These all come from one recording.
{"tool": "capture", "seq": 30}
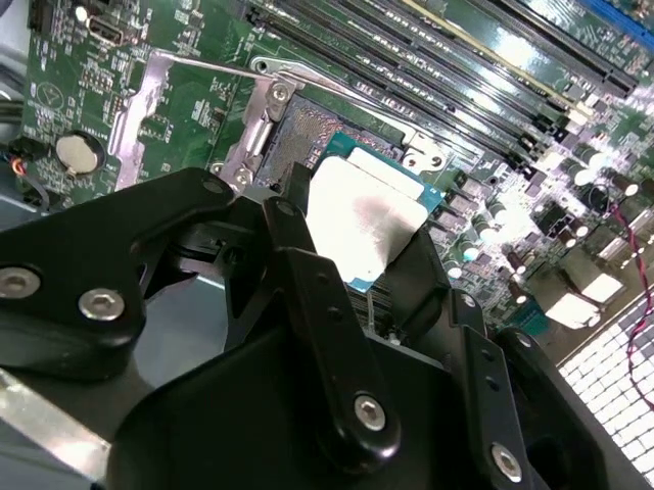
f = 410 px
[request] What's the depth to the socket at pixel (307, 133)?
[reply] approximately 7.6 in
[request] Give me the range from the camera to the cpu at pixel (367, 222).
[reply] approximately 5.9 in
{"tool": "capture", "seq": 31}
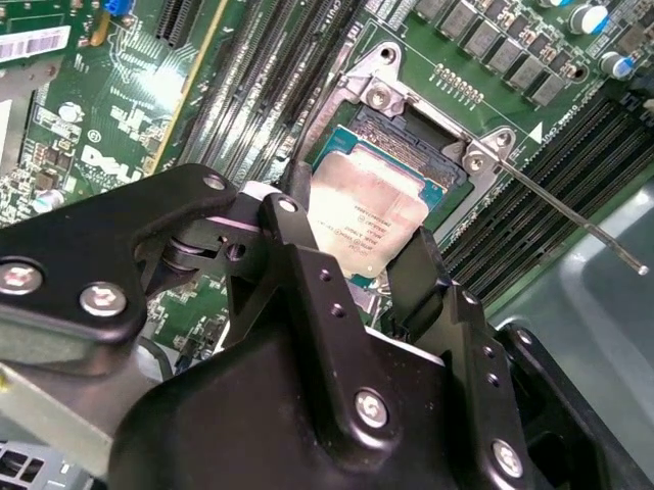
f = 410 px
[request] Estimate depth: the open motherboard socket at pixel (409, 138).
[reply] approximately 6.2 in
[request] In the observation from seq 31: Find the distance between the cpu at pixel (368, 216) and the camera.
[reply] approximately 5.9 in
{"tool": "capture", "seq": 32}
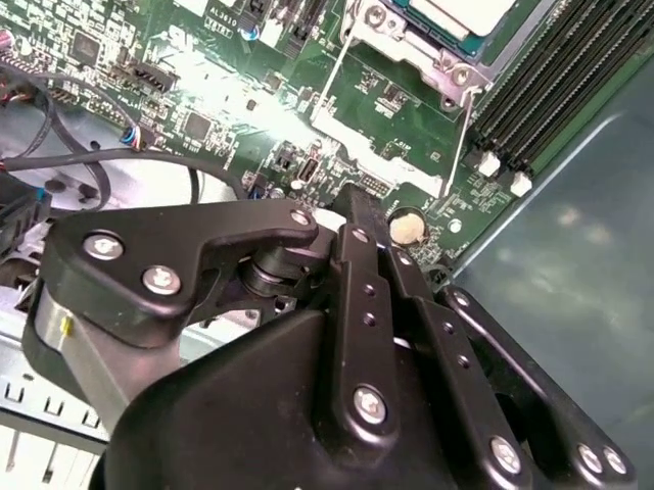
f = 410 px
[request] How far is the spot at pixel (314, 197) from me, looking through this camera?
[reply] approximately 8.8 in
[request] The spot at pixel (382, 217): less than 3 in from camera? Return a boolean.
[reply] false
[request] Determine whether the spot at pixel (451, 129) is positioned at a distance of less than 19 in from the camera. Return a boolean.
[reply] true
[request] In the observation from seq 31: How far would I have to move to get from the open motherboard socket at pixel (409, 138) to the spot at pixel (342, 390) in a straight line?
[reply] approximately 4.6 in
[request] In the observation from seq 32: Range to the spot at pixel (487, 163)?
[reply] approximately 7.5 in
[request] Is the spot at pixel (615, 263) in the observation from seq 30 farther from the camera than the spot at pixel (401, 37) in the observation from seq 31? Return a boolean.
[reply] true
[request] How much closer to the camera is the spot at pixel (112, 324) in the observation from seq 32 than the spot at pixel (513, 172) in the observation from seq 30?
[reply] 5.3 in
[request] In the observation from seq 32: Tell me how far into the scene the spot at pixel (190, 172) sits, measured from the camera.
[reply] approximately 8.6 in
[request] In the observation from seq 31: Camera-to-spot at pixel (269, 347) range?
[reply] approximately 2.9 in
